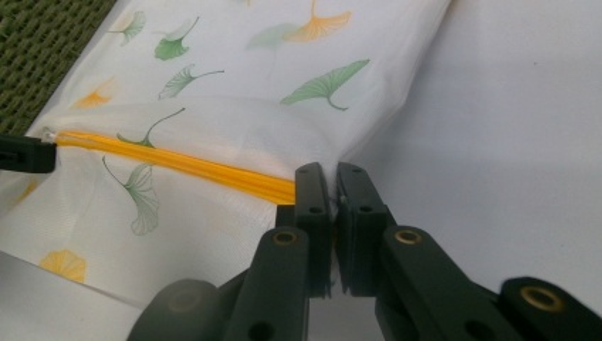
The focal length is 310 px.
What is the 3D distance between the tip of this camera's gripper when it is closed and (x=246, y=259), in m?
0.068

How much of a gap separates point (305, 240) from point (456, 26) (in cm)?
18.9

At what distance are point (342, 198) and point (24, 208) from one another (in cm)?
28.2

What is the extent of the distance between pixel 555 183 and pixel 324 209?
0.121m

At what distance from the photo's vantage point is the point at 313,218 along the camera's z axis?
79 millimetres

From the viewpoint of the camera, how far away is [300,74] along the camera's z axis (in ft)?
0.710

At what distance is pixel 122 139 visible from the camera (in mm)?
211

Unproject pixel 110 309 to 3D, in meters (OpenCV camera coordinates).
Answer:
(-0.125, 0.091, 0.202)

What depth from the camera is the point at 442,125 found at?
0.168m

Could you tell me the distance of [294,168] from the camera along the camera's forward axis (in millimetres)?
147

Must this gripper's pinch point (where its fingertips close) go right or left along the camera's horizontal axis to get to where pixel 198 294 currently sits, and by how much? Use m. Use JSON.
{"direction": "left", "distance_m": 0.028}

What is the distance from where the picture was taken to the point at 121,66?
33.5cm

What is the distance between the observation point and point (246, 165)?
0.543ft

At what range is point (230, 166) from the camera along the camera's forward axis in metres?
0.169

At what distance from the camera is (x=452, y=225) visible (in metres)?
0.145

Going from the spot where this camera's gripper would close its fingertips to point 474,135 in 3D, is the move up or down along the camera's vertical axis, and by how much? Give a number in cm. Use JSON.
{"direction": "up", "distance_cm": 2.7}

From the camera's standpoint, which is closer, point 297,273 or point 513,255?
point 297,273

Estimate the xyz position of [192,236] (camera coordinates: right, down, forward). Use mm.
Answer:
(-62, 38, 177)

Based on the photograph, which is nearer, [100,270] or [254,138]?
[254,138]

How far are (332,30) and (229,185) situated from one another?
14.0cm

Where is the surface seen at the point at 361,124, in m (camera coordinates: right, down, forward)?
(0.033, -0.025, 0.165)

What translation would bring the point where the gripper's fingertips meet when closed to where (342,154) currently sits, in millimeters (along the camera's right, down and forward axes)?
(12, -17, 42)

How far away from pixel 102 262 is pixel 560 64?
296 millimetres

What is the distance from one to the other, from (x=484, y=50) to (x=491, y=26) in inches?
0.75

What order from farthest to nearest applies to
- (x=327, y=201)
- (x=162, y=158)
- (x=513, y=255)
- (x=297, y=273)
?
(x=162, y=158), (x=513, y=255), (x=327, y=201), (x=297, y=273)

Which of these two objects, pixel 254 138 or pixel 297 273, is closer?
pixel 297 273

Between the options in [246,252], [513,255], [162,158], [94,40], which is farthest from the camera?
[94,40]
